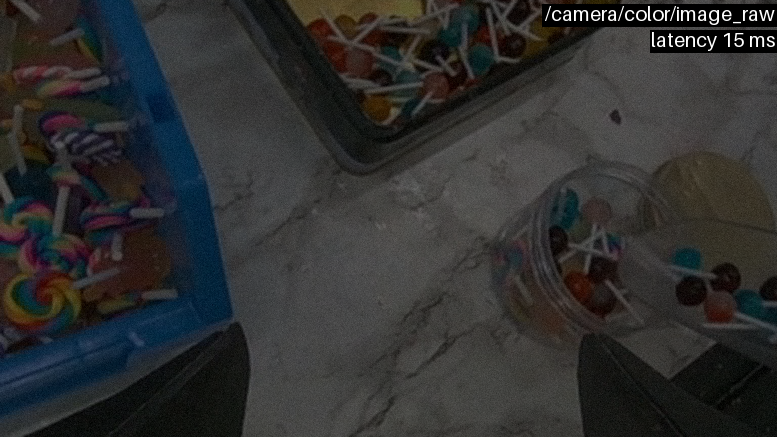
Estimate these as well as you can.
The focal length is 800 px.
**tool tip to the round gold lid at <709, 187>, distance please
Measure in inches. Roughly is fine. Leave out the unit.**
14

